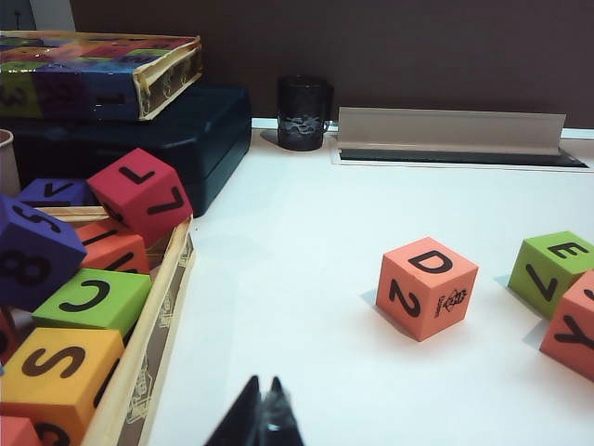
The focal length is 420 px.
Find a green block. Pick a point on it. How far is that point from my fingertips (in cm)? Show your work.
Where the fingertips would meet: pixel (263, 393), depth ~ 9.5 cm
Green block: pixel (97, 299), depth ~ 26.6 cm
Forward = object depth - fingertip depth = 26.6 - 9.5 = 17.1 cm
Right of the fingertips ~ -12.1 cm
Down from the fingertips ~ 1.0 cm
Distance = sqrt(forward**2 + right**2 + down**2) = sqrt(17.1**2 + (-12.1)**2 + 1.0**2) = 21.0 cm
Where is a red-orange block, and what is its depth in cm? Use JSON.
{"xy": [568, 343], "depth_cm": 29.3}
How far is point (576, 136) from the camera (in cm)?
76.4
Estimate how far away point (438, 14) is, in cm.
63.8
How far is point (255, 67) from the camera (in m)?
0.681
